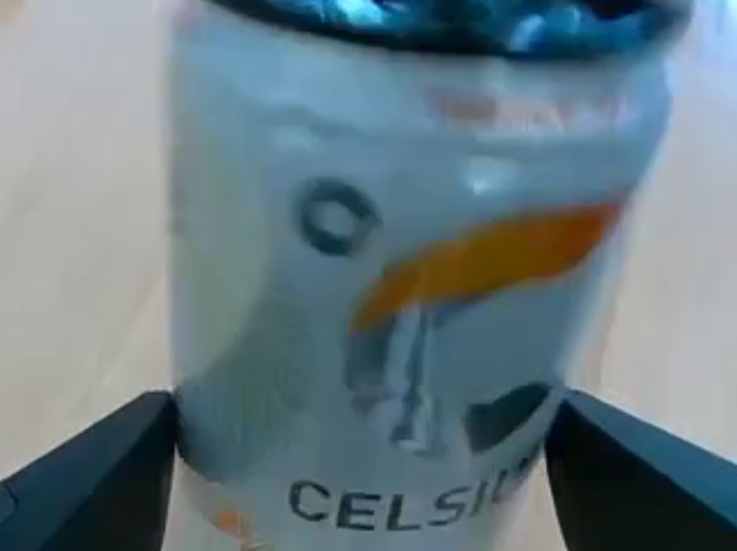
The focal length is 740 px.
Measured at the fingertips, my distance to the slim can near <418, 85> is 2.1 in.
